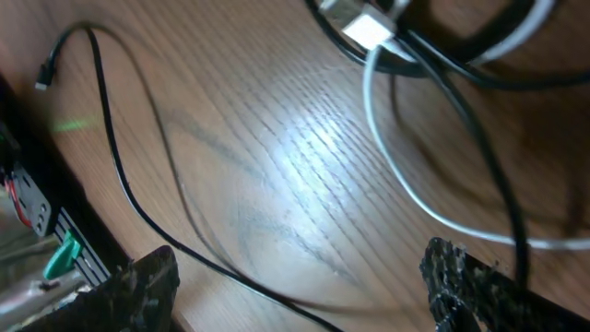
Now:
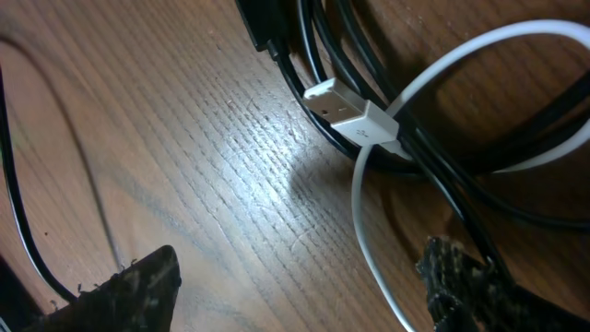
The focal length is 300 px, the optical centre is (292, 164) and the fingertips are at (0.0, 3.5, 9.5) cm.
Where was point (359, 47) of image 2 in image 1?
out of view
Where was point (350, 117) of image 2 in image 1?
[354, 17]
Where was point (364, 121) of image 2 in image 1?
[362, 18]
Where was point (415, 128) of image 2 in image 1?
[408, 29]
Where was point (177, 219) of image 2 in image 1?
[231, 151]
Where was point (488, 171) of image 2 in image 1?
[477, 54]
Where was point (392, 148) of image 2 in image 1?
[394, 49]
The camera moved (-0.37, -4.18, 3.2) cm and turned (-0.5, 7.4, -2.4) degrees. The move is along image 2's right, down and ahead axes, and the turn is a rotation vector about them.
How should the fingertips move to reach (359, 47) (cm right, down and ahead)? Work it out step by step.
Match in image 1: out of view, so can't triangulate
Depth by eye ≈ 9.8 cm
Right of the camera = (x − centre x) × depth ÷ focal length = (359 − 292) × 9.8 ÷ 300 = 2.2 cm
Down from the camera = (y − centre y) × depth ÷ focal length = (47 − 164) × 9.8 ÷ 300 = -3.8 cm
From the fingertips = (right, down, depth) − fingertips = (2.2, -3.8, 9.8) − (0.0, 3.5, 9.5) = (2.2, -7.3, 0.3) cm
Between the fingers? no
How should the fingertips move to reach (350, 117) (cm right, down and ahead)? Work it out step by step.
Match in image 1: (354, 17)
Lens distortion: small
With the camera's turn undone = (354, 17) rotated by (0.5, -7.4, 2.4) degrees = (321, 19)
Disparity in y = 19 − 117 = -98 px
Pixels from centre = 19 − 164 = -145 px
Depth = (focal length × move down − pixels from centre × move ahead) ÷ disparity = (300 × (-4.18) − (-145) × 3.2) ÷ (-98) = (-1254 − (-464)) ÷ (-98) = -790 ÷ (-98) = 8.1 cm
Right of the camera = (x − centre x) × depth ÷ focal length = (350 − 292) × 8.1 ÷ 300 = 1.6 cm
Down from the camera = (y − centre y) × depth ÷ focal length = (117 − 164) × 8.1 ÷ 300 = -1.3 cm
From the fingertips = (right, down, depth) − fingertips = (1.6, -1.3, 8.1) − (0.0, 3.5, 9.5) = (1.6, -4.8, -1.4) cm
Between the fingers? no
